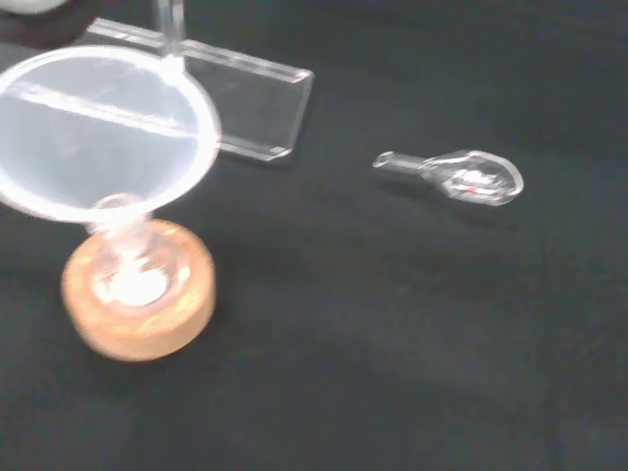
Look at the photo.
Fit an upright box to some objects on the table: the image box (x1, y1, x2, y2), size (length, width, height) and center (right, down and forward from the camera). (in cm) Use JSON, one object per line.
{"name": "round wooden stand", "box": [62, 220, 216, 361], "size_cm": [8.1, 6.7, 3.5], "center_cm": [-9.8, 3.5, 34.6]}

